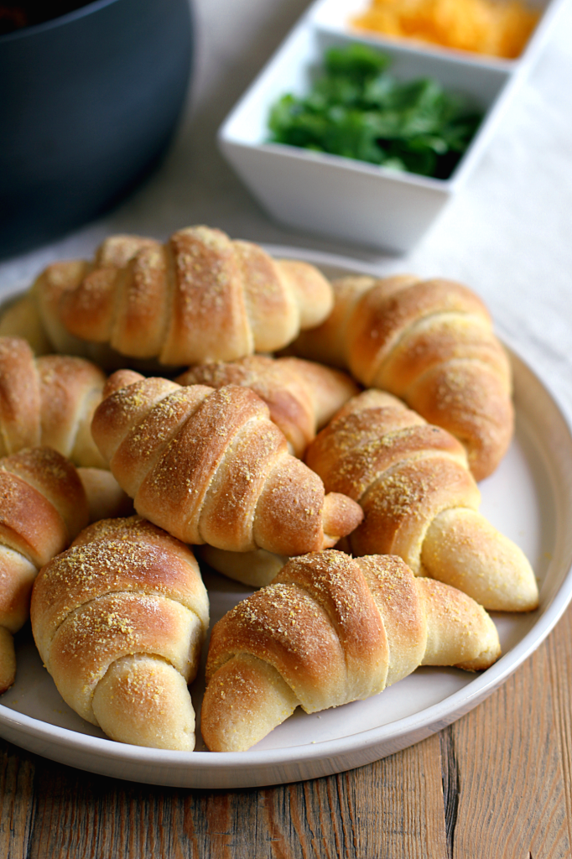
Input: Tell me the distance between the golden brown crescent roll seen at (x=179, y=300) and pixel (x=53, y=45). I need it in centimetres.
Output: approx. 11.7 cm
Input: Taking 20 cm as the threshold, is the golden brown crescent roll seen at (x=179, y=300) beyond it from the camera?
Output: yes
Input: Looking at this photo, what's the depth of pixel (x=318, y=140)? I need it in centimetres.
Output: approx. 55.7 cm
Input: What's the z-distance of pixel (x=53, y=45) from the camera? I need it in centimetres.
Output: approx. 45.8 cm
Input: From the viewpoint of this shot, is pixel (x=346, y=100) under 30 cm away?
Output: no
